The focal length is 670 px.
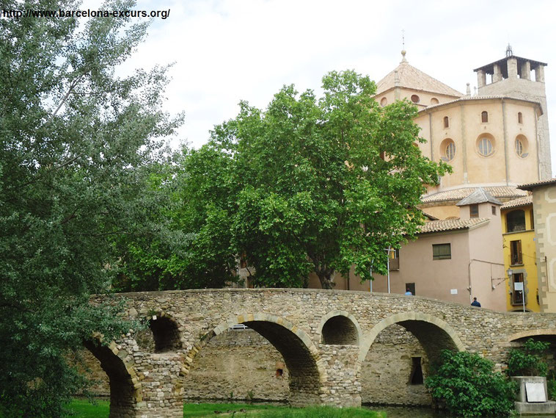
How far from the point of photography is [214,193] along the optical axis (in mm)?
32875

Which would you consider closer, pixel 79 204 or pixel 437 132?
pixel 79 204

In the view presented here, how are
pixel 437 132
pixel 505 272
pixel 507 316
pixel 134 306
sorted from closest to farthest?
pixel 134 306, pixel 507 316, pixel 505 272, pixel 437 132

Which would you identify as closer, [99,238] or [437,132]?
[99,238]

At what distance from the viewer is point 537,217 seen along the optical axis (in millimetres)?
34281

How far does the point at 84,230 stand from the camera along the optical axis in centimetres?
1560

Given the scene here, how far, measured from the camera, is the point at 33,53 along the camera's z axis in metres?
14.6

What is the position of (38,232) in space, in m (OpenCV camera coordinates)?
(-5.02, 0.49, 13.99)

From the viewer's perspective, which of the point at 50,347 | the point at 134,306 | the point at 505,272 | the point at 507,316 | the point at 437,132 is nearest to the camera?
the point at 50,347

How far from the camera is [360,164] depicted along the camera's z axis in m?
32.2

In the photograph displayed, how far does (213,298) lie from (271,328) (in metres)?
3.38

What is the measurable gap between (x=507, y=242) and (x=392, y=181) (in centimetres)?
1376

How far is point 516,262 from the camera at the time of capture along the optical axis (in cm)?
4075

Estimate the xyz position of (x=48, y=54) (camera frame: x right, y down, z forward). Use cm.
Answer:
(-511, -342, 1483)

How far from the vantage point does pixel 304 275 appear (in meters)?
31.1

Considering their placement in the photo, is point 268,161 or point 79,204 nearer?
point 79,204

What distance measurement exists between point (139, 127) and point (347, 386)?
15.2 metres

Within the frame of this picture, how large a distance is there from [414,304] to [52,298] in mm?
17533

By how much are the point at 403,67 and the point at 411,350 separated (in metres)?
29.9

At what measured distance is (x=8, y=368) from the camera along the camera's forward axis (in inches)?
587

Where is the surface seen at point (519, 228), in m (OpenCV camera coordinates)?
(14.86, 1.17, 41.03)

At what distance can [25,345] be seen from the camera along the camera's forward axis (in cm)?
1495

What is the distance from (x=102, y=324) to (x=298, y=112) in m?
18.0
